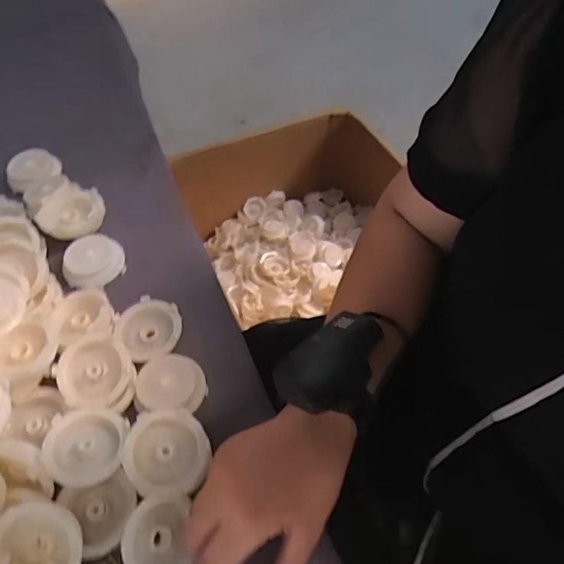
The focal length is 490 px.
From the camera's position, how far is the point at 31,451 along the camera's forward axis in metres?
0.319

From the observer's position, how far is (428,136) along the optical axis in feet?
1.151

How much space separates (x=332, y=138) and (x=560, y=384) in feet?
3.160

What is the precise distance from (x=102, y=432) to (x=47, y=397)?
63 mm

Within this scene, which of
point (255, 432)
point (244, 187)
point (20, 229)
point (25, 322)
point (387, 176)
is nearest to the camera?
point (255, 432)

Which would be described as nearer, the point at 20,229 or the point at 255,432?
the point at 255,432

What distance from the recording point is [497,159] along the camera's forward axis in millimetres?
288

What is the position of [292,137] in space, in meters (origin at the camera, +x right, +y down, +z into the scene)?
(0.022, -0.315, 1.061)

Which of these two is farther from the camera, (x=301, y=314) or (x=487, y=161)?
(x=301, y=314)

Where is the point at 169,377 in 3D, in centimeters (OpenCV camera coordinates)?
(-8.4, 7.1, 36.5)

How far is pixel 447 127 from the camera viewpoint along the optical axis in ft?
1.046

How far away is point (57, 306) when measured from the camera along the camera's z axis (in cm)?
40.4

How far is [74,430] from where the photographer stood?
1.094 ft

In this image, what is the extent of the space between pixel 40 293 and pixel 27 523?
0.188m

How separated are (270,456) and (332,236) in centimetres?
82.8

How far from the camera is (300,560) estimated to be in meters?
0.287

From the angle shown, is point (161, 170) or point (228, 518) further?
point (161, 170)

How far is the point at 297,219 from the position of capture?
3.766 feet

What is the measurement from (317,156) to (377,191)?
29.7 cm

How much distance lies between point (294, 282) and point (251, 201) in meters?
0.295

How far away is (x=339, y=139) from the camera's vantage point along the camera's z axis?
116.8cm

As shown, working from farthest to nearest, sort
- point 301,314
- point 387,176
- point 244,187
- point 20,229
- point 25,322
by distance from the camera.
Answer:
point 387,176 > point 244,187 > point 301,314 > point 20,229 > point 25,322

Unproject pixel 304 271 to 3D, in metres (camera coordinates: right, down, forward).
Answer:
(0.045, -0.020, 0.967)
